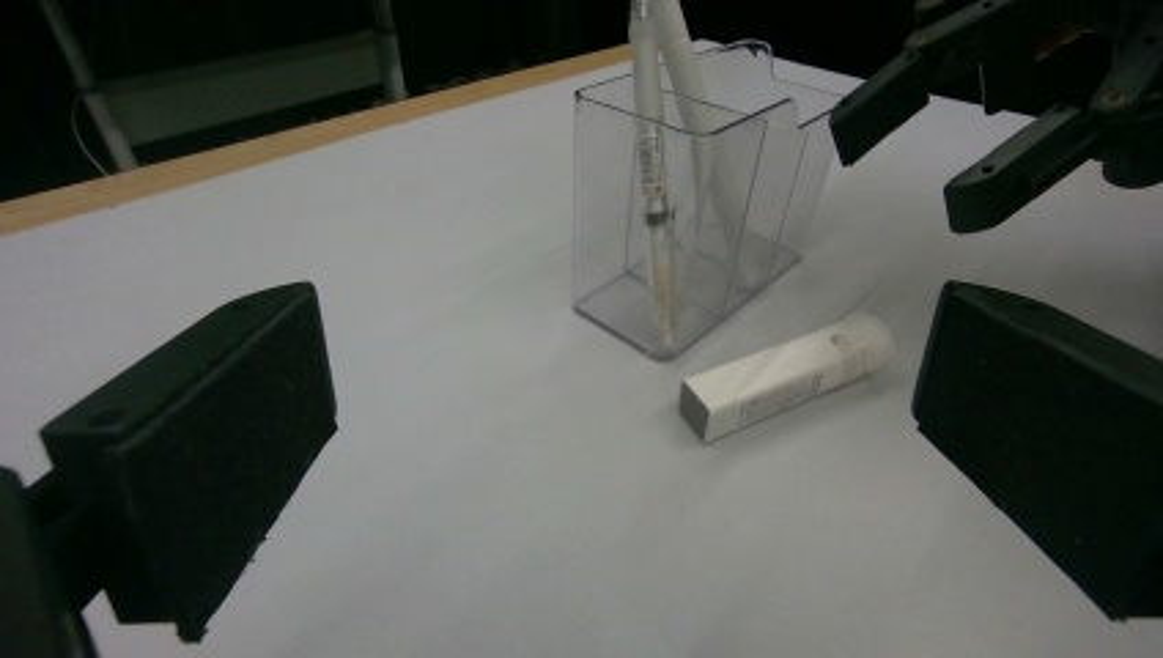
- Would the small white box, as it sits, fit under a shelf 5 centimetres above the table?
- yes
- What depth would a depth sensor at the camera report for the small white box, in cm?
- approximately 21.7 centimetres
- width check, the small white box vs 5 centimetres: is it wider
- no
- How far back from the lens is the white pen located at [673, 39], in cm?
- approximately 24.5 centimetres
